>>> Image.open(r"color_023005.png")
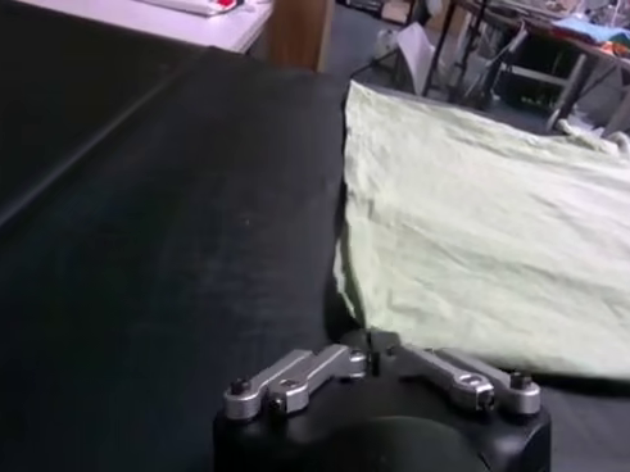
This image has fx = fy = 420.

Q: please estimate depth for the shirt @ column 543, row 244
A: 340 millimetres.
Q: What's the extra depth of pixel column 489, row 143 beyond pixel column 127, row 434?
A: Depth difference is 321 millimetres.
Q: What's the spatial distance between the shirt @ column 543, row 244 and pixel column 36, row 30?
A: Roughly 591 millimetres in a straight line.
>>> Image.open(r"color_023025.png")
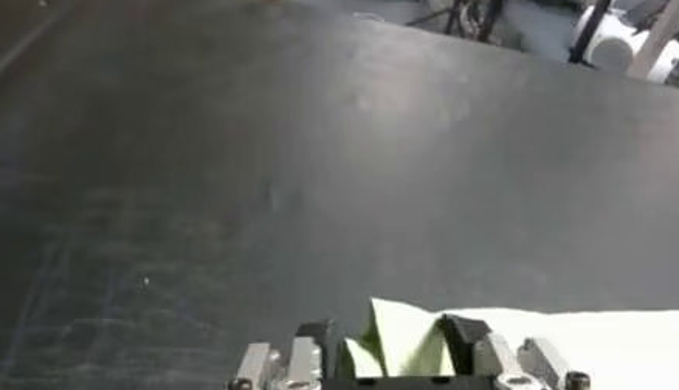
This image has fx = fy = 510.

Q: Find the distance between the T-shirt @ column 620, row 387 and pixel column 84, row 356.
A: It's about 240 millimetres.
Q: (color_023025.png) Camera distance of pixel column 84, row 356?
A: I'd say 212 millimetres.
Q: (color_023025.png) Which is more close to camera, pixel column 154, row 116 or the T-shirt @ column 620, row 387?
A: The closer one is the T-shirt @ column 620, row 387.
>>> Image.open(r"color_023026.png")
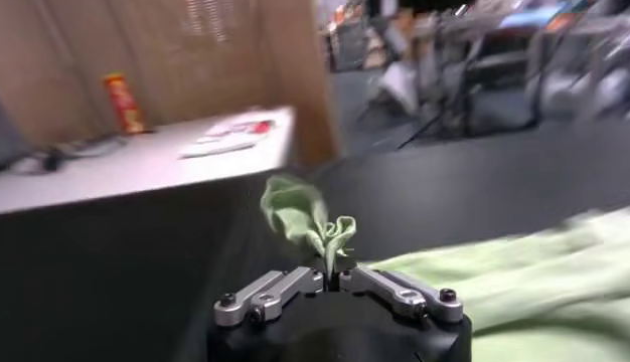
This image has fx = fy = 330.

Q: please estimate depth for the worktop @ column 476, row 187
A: Looks like 464 millimetres.
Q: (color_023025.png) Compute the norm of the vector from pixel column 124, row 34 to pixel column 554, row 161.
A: About 358 millimetres.
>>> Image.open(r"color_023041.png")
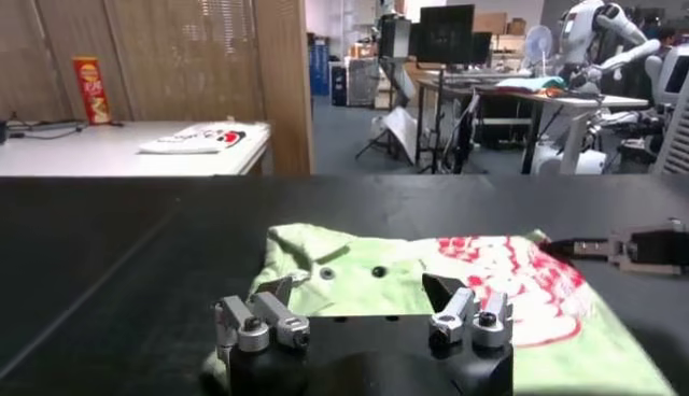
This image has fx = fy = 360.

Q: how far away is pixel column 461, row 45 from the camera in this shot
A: 2085 millimetres or so.
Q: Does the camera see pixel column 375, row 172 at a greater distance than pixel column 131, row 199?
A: yes
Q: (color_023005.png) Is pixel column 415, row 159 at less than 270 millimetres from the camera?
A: no
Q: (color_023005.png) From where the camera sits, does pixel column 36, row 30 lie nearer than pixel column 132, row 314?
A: no
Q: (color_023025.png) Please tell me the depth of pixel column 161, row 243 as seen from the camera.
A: Pixel column 161, row 243 sits about 264 millimetres away.
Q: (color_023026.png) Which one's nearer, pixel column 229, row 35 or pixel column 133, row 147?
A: Pixel column 133, row 147 is in front.
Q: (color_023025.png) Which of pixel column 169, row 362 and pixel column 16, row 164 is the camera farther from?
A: Pixel column 16, row 164 is the more distant one.
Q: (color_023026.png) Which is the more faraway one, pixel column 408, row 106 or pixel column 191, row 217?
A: Looks like pixel column 408, row 106.
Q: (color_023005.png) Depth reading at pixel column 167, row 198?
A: Close to 301 millimetres.
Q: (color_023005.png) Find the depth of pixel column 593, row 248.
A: 350 millimetres, roughly.
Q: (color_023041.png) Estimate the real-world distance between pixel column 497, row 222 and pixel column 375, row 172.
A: It's about 2662 millimetres.
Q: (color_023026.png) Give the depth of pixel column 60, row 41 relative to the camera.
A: It's roughly 1406 millimetres from the lens.
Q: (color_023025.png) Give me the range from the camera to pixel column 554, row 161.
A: Somewhere near 406 millimetres.
